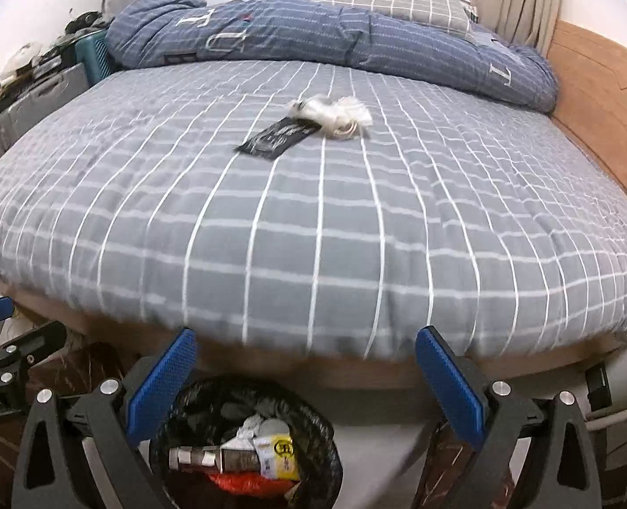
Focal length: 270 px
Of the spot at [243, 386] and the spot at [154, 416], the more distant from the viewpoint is the spot at [243, 386].
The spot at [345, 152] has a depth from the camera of 11.9 inches.
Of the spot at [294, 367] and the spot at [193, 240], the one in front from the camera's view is the spot at [193, 240].
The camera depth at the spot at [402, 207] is 9.2 inches.
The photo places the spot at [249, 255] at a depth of 7.7 inches.
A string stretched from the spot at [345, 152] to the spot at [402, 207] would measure 4.3 inches.
